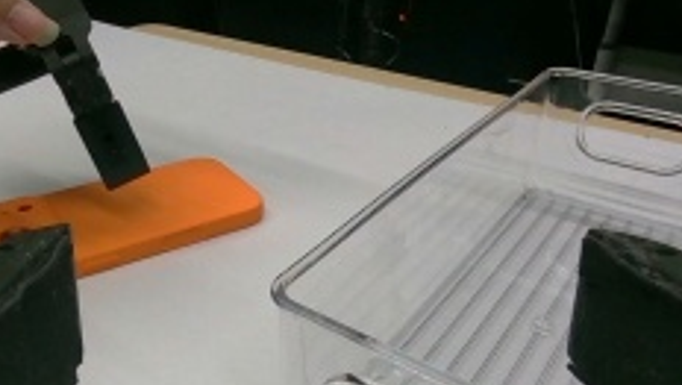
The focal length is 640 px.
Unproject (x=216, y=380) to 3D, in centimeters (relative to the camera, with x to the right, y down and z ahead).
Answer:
(-4.8, 7.3, 24.0)

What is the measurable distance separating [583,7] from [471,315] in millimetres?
1740

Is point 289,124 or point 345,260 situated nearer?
point 345,260

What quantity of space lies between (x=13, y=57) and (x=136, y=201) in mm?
95

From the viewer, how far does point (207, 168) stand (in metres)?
0.37

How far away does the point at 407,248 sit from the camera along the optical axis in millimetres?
249

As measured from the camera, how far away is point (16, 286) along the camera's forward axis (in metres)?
0.07

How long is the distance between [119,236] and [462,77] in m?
1.92

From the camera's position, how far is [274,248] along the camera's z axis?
0.32 meters

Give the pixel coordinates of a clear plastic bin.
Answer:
(530,295)

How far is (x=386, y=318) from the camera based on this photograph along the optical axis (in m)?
0.25

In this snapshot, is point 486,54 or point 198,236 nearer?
point 198,236

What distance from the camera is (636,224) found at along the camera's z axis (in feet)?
1.18

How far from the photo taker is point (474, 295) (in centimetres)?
29.6

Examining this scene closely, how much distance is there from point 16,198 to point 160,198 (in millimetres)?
92

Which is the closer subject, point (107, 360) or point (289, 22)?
point (107, 360)

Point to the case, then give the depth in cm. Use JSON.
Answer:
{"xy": [133, 218], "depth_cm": 31.9}

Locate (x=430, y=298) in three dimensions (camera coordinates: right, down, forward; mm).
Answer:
(39, 48, 293)

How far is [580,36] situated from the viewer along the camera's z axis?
1852 millimetres
